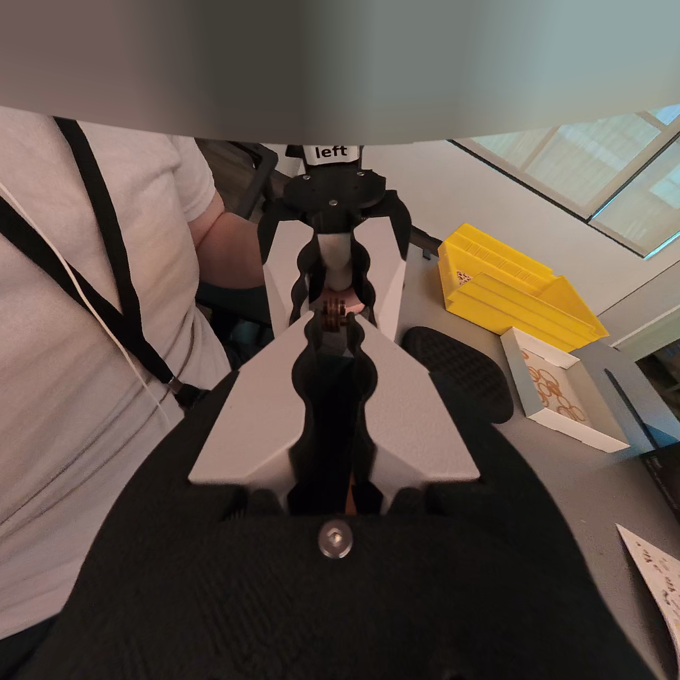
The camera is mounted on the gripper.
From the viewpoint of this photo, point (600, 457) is 451 millimetres away.
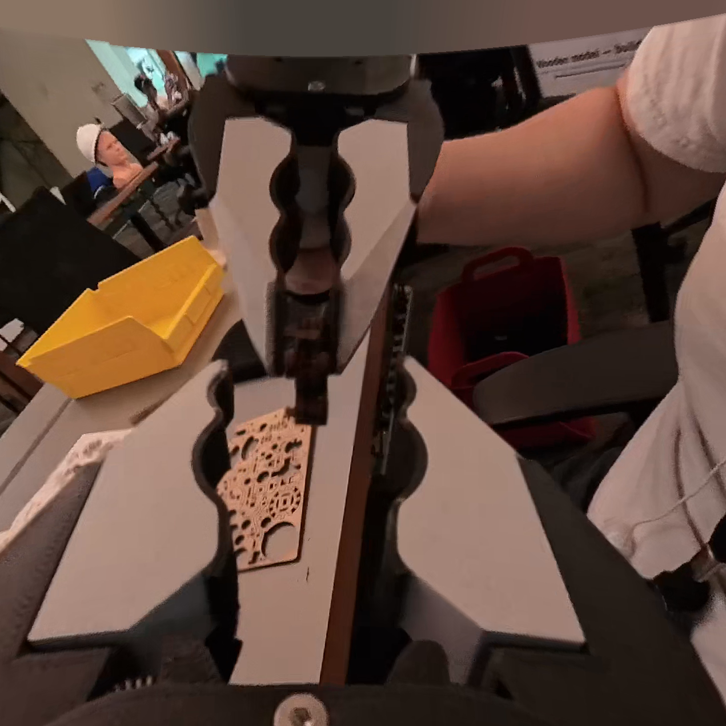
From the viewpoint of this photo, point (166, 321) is 808 millimetres away.
